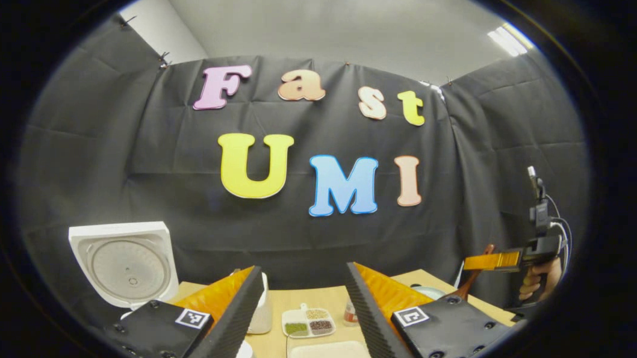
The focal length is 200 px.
The estimated depth of the white chopstick holder near 262,317 from the camera is 41.6cm.
The distance of the surface at 310,194 from the white chopstick holder near 262,317 is about 64.7cm.
Straight-line distance, the surface at 371,291 to the surface at 142,156: 113.1cm.
Seen from the camera, the surface at 310,194 lies at a depth of 91.9cm.
The distance between the lens and the surface at 295,41 is 186.0cm.
The camera is separated from the surface at 371,291 by 10.0cm.
Looking through the camera, the surface at 142,156 is about 68.5cm away.
Measured point to point, the surface at 186,175 and the surface at 295,41 are 230.4cm apart.
